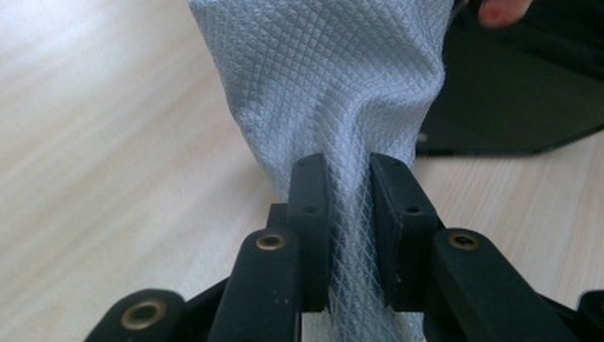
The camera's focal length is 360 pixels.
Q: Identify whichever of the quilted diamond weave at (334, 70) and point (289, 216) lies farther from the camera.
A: Probably the quilted diamond weave at (334, 70).
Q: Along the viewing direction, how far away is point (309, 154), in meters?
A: Maybe 0.102 meters.
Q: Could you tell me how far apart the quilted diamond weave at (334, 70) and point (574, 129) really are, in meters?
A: About 0.130 meters, straight-line.
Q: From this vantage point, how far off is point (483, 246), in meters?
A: 0.068 meters.
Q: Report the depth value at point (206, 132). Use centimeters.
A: Roughly 17.0 centimeters.
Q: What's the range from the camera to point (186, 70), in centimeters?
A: The depth is 18.6 centimeters.
